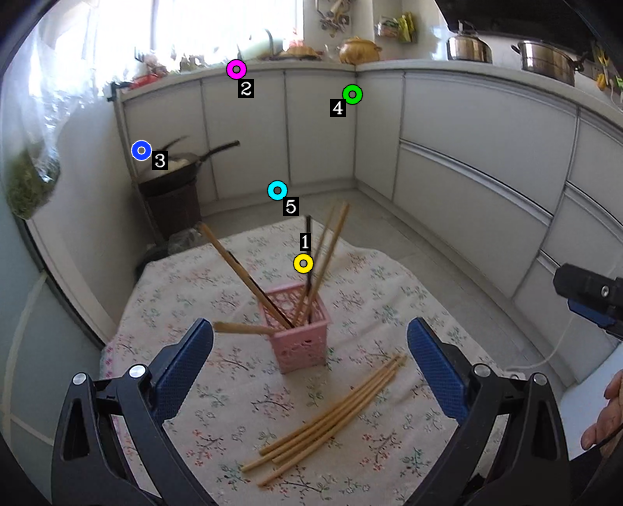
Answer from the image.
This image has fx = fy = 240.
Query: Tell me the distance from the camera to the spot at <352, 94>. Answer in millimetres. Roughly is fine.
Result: 1092 mm.
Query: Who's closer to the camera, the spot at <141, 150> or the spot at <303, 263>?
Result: The spot at <303, 263>.
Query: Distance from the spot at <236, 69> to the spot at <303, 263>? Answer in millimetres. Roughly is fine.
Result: 996 mm.
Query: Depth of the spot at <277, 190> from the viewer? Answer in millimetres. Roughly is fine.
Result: 1305 mm.
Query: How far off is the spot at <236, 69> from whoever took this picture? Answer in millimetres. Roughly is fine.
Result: 824 mm.
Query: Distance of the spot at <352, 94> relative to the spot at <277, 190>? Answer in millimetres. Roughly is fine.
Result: 696 mm.
